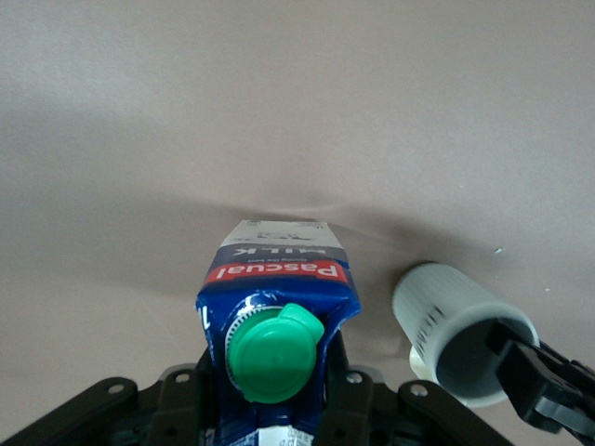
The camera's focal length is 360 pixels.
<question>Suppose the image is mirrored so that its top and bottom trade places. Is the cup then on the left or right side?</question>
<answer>right</answer>
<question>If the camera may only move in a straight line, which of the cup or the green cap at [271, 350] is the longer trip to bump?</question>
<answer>the cup</answer>
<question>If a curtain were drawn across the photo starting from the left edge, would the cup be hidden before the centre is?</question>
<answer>no</answer>
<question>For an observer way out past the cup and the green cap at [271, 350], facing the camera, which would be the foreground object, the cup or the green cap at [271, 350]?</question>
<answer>the cup</answer>
